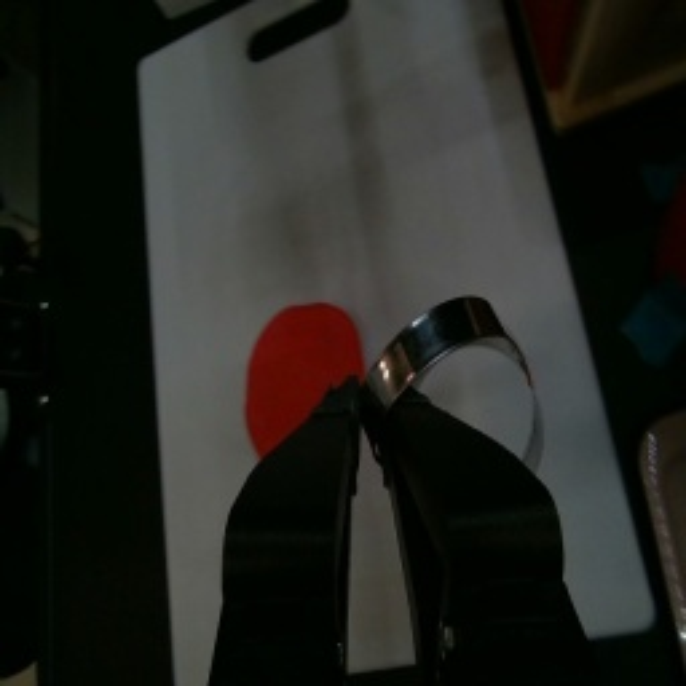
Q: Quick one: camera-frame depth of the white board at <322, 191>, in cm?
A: 28
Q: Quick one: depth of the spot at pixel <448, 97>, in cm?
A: 26
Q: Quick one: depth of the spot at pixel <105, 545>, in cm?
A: 28
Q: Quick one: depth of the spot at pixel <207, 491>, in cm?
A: 27
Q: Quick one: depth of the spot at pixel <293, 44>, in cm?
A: 30
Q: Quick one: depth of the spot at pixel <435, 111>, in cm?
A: 26
